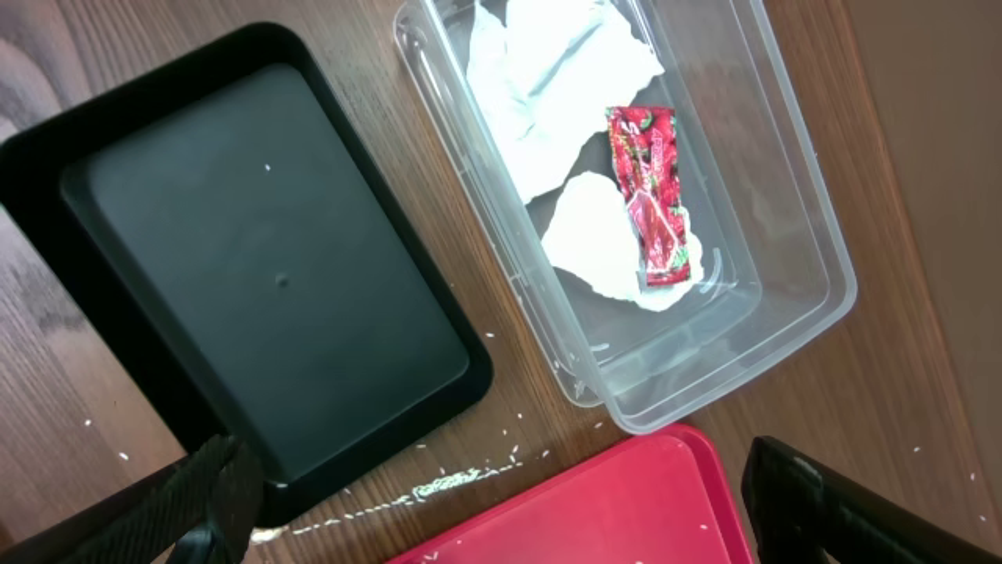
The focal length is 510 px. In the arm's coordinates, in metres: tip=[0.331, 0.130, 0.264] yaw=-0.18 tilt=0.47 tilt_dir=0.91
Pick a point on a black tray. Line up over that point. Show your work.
Black tray: pixel (196, 196)
Spot straight below the gripper: (412, 313)
Offset right in the image ≈ -0.139 m
Offset up in the image ≈ 0.078 m
Image right, in the arm's axes = (cos(yaw), sin(yaw)) = (cos(-0.18), sin(-0.18)) = (0.984, -0.179)
Image up, in the arm's axes = (-sin(yaw), cos(yaw)) = (0.179, 0.984)
Move = offset right × image right + offset up × image up = -0.139 × (0.984, -0.179) + 0.078 × (0.179, 0.984) = (-0.123, 0.102) m
Goal = tip + move = (0.331, 0.130) + (-0.123, 0.102) = (0.208, 0.232) m
Distance to move = √((-0.123)² + 0.102²) = 0.160 m
Lined up before the move (within 0.02 m)? 0.160 ≥ 0.02, so no
